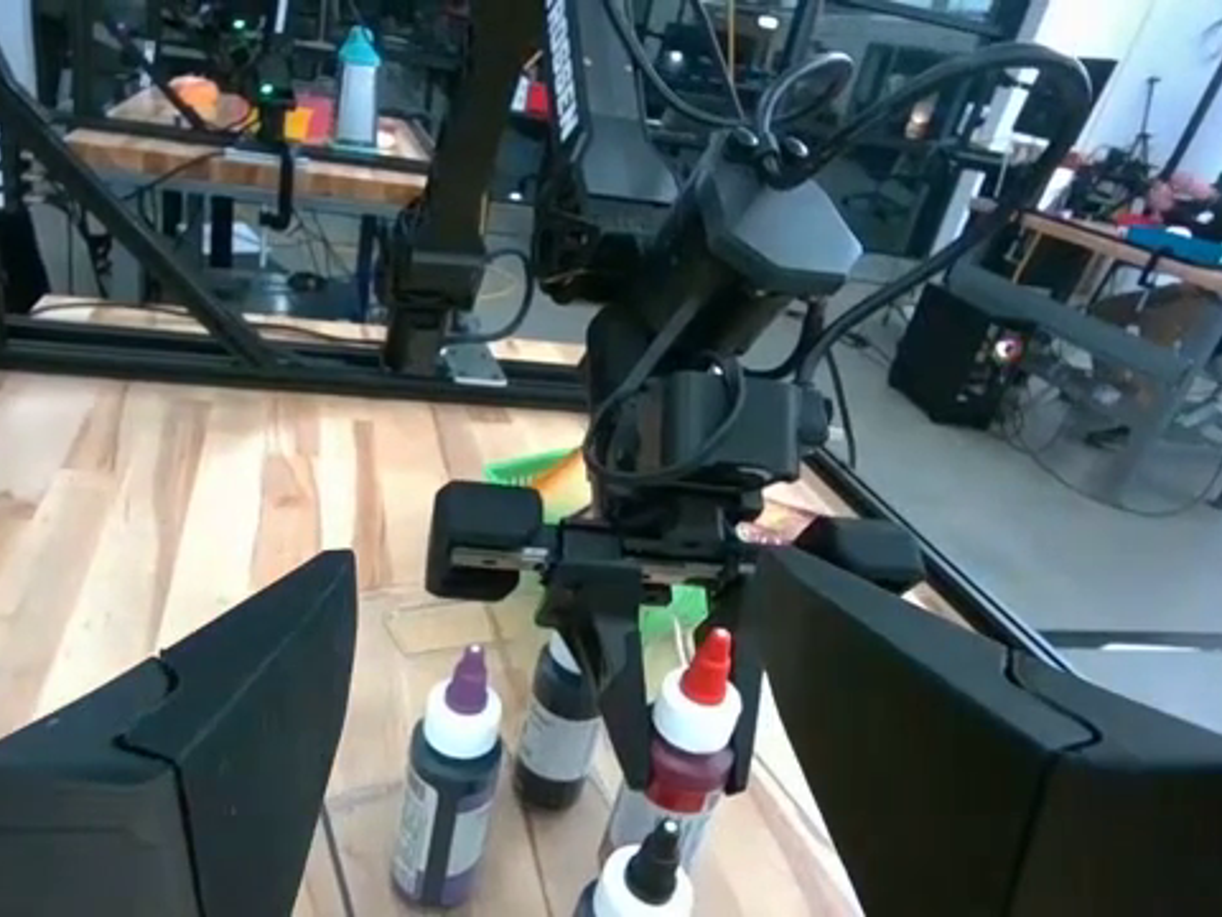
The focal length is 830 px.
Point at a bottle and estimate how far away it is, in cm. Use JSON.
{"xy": [454, 767], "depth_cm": 29.4}
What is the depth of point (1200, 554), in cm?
270.6
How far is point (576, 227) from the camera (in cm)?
37.2
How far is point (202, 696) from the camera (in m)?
0.068
